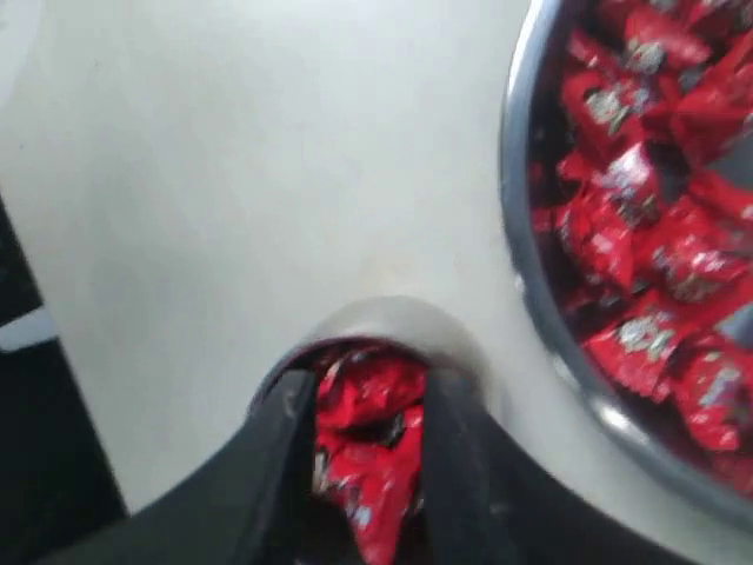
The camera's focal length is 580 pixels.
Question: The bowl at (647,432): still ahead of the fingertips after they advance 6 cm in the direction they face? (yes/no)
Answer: No

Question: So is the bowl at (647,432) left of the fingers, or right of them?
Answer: right

